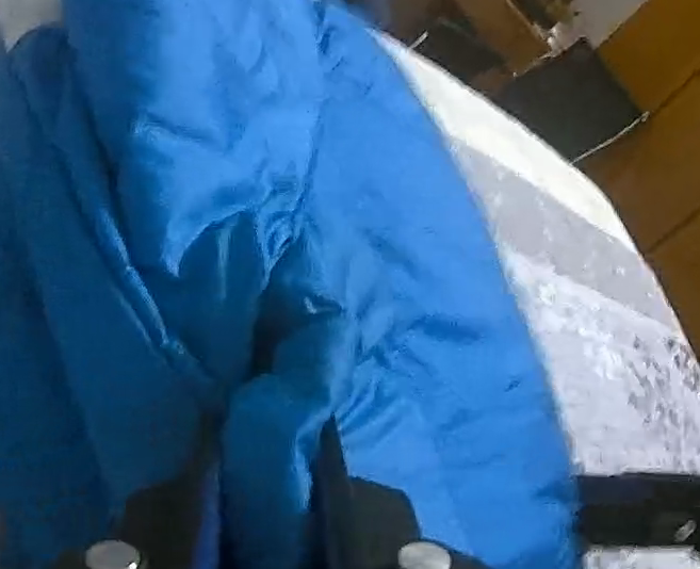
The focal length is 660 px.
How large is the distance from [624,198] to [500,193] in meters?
1.501

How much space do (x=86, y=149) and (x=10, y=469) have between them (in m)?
0.088

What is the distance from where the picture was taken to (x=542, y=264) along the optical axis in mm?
613

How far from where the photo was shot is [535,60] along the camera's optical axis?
7.476ft

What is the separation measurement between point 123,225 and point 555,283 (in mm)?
534

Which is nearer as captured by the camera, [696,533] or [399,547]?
[399,547]

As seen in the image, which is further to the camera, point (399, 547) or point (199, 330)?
point (199, 330)

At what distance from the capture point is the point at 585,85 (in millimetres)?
2037

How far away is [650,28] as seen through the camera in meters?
1.955

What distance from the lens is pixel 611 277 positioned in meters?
0.773

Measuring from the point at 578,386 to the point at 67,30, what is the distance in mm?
473

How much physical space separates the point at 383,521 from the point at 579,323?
0.549 metres

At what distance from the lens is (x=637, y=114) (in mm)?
1889

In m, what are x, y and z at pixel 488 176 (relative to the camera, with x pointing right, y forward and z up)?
(0.141, 0.647, 0.108)

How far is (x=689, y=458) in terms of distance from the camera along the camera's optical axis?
2.085 ft

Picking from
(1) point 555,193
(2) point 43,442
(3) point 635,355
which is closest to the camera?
(2) point 43,442

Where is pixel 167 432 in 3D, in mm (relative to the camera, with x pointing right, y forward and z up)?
(-36, 125, -30)

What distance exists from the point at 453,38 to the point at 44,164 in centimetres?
219.7

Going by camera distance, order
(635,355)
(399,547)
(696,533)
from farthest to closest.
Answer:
1. (635,355)
2. (696,533)
3. (399,547)

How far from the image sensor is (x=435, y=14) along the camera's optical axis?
2742 millimetres

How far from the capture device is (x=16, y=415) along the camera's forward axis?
0.511 ft

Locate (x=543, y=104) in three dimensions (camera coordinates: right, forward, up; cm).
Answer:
(67.7, 213.3, 60.8)

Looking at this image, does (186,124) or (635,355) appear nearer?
(186,124)
